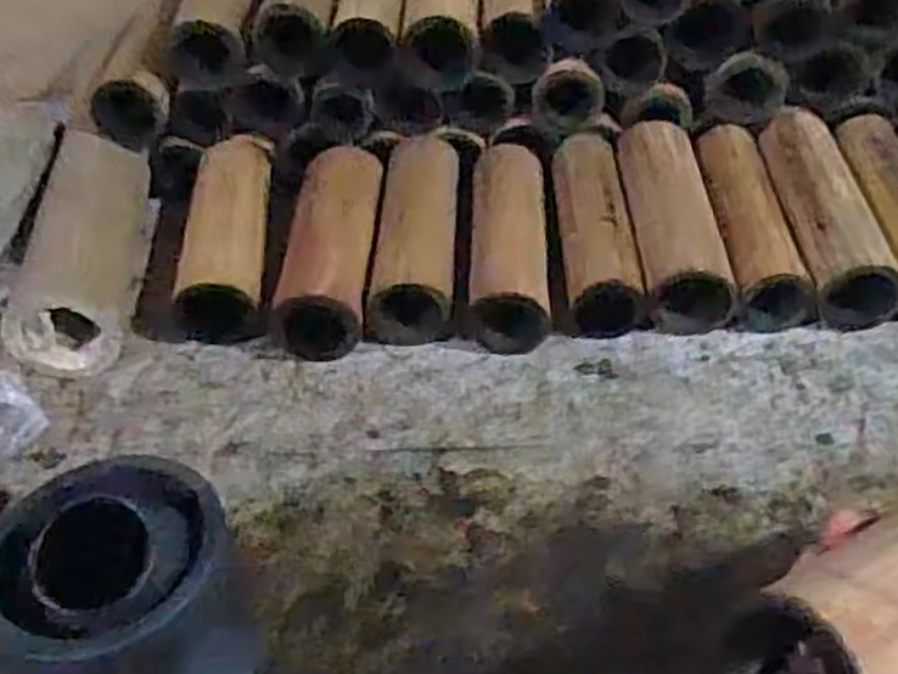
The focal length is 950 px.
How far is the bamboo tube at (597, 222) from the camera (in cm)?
65.3
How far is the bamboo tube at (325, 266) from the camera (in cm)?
66.8
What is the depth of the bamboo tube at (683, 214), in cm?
65.8
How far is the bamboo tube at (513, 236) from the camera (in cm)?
65.9
